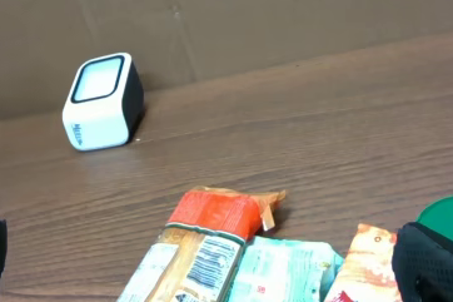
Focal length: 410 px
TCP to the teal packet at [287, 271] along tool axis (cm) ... 12.5
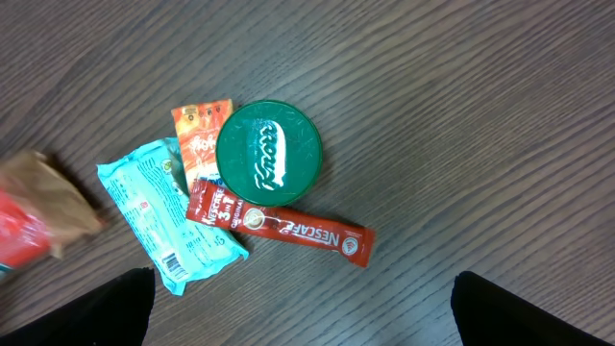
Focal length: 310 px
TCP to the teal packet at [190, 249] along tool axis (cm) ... 13.7
